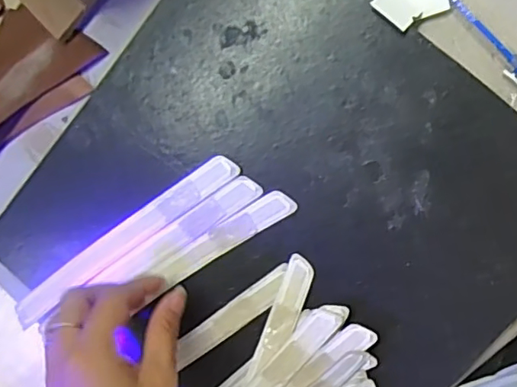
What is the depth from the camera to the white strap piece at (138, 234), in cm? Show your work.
Opposite edges: (19, 316), (231, 161)
Actual size across the view ≈ 18.0 cm
Apparent size = √((231 − 19)² + (316 − 161)²) = 263 px
Focal length ≈ 530 px
Depth = focal length × actual size ÷ apparent size = 530 × 18.0 ÷ 263 = 36.3 cm
